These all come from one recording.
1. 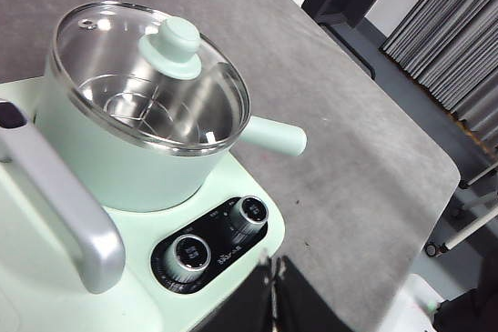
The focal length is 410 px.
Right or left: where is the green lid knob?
left

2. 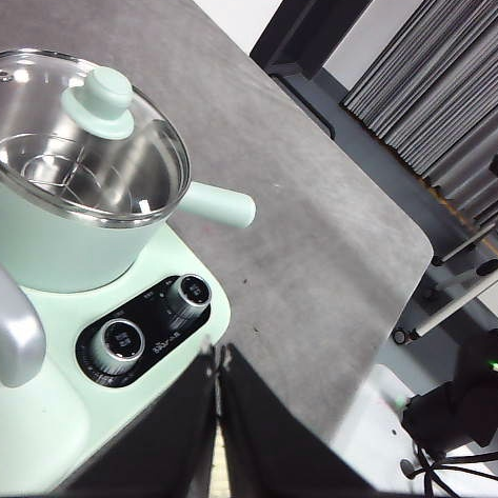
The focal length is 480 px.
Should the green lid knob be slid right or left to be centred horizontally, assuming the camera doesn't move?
right

